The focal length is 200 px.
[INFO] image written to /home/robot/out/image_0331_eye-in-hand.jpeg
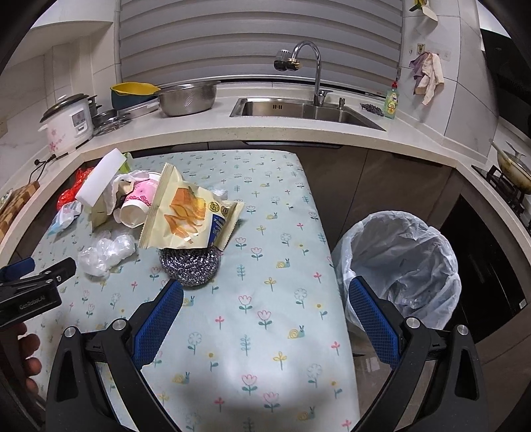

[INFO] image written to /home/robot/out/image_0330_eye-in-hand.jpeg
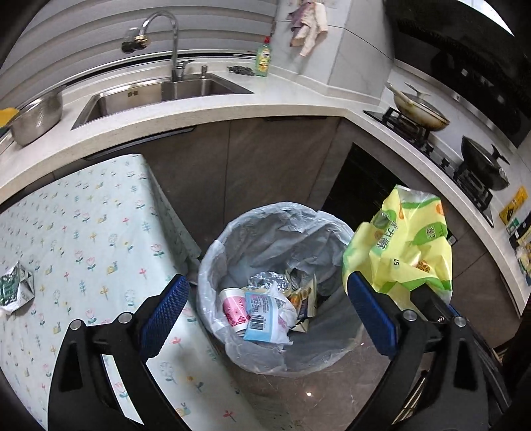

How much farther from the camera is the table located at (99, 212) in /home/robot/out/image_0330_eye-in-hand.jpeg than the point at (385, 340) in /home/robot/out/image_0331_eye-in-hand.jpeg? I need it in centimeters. 19.4
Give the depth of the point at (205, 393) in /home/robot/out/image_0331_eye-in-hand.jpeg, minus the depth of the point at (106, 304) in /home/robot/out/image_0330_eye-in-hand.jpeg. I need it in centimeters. -2.5
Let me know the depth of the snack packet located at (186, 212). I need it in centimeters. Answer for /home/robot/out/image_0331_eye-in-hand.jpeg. 23.9
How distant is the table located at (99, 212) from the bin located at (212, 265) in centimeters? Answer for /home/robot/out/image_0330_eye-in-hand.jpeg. 22.1
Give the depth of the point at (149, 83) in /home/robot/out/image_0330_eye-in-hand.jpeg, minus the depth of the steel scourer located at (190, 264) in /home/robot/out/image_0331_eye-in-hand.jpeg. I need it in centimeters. 40.5
